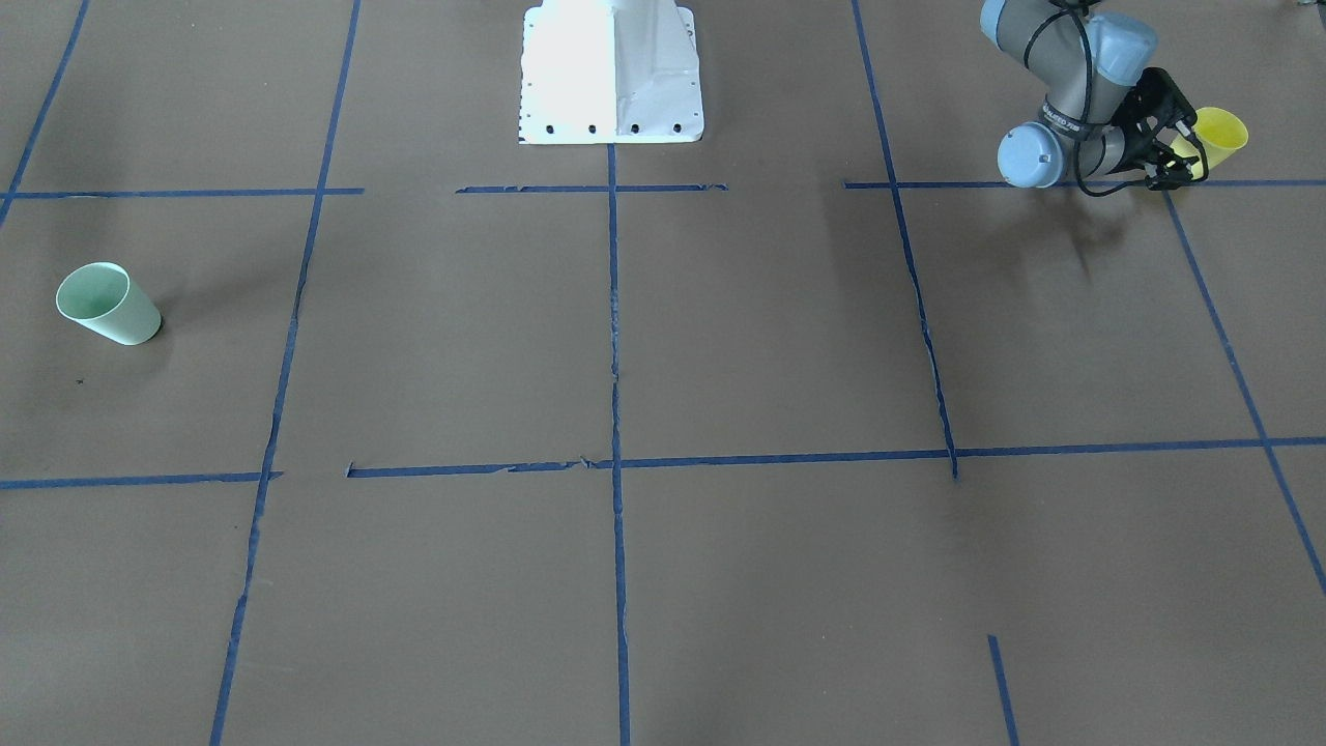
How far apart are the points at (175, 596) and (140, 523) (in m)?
0.097
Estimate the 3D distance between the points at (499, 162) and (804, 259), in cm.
44.5
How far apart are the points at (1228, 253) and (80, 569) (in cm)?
147.8
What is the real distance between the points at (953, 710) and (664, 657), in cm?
30.0
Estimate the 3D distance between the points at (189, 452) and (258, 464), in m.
0.080
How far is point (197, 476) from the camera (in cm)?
80.8
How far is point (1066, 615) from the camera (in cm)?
78.4
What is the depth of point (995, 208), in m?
1.012
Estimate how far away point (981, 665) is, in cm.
75.8
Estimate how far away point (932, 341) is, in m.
0.922
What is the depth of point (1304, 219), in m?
1.027
